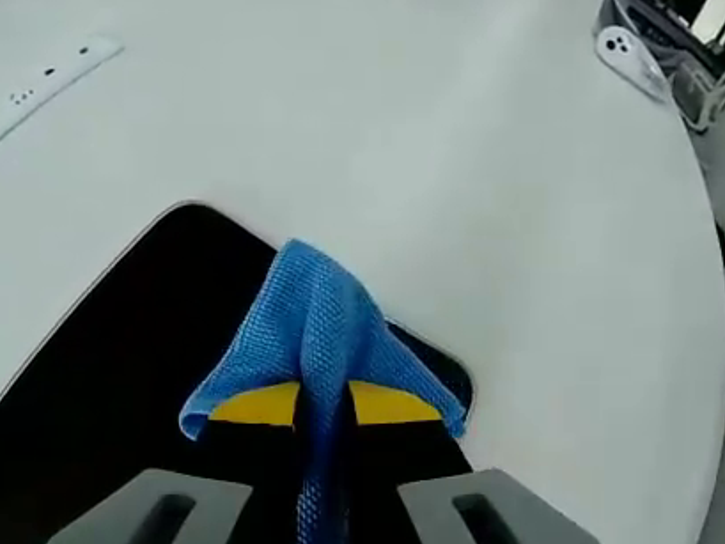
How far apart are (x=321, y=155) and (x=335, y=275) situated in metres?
0.096

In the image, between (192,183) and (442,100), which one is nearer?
(192,183)

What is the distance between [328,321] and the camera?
0.384 ft

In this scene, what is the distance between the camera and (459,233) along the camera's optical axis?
193 millimetres

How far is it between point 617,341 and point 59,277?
0.991ft

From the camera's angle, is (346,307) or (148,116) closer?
(346,307)

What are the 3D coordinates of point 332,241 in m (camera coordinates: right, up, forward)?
(-0.014, 0.014, 0.174)

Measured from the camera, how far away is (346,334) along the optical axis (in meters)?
0.118

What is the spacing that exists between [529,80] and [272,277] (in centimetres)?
30.4

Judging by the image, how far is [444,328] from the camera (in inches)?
6.62

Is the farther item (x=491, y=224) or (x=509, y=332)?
(x=491, y=224)

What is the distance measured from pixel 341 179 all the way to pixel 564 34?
461 mm

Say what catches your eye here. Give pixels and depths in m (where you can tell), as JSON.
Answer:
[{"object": "blue waffle-weave cleaning cloth", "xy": [319, 371], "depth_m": 0.112}, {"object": "dark rectangular mirror", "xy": [107, 397]}]

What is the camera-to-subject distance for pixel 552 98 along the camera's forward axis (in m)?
0.287

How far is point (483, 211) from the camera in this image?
8.02 inches

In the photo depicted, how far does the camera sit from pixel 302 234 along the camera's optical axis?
172 millimetres

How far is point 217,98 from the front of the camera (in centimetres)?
20.0

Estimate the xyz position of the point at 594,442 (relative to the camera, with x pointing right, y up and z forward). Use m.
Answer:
(0.127, -0.095, 0.159)
